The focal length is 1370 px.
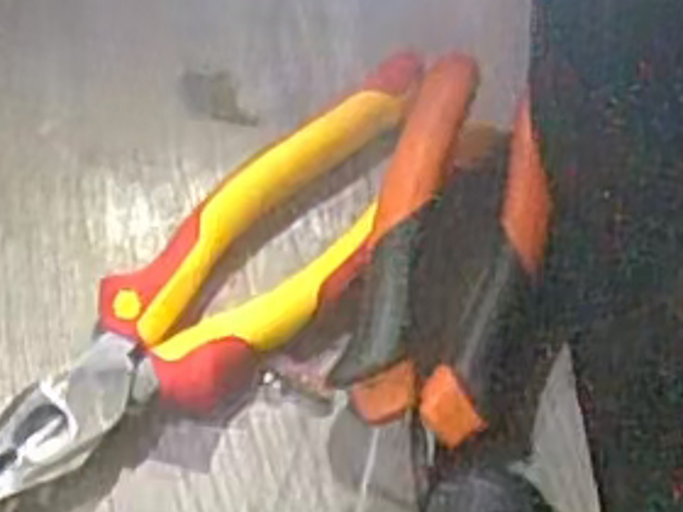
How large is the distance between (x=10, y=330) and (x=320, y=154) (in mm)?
115

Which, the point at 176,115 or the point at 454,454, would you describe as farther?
the point at 176,115

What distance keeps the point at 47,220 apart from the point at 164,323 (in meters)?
0.064

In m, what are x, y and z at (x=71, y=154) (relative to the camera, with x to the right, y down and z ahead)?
(-0.089, -0.033, 0.465)

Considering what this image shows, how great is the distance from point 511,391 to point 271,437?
0.077 m

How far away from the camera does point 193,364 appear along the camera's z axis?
1.396 feet

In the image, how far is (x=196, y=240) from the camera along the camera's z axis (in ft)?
1.406

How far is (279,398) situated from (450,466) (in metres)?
0.059

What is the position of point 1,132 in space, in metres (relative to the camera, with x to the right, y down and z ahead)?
(-0.114, -0.041, 0.471)

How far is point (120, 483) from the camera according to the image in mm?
427

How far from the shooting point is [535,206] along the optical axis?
1.336ft

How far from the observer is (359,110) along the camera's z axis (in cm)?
44.3

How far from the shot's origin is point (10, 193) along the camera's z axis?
0.461m

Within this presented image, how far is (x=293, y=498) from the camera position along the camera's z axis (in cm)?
42.4

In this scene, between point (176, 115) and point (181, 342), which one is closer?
point (181, 342)

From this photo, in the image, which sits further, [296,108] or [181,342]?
[296,108]

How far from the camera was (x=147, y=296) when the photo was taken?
424 mm

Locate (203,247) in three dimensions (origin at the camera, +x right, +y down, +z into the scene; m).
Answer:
(-0.042, -0.002, 0.429)

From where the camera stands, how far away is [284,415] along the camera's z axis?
1.426 feet

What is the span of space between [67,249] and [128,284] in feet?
0.141
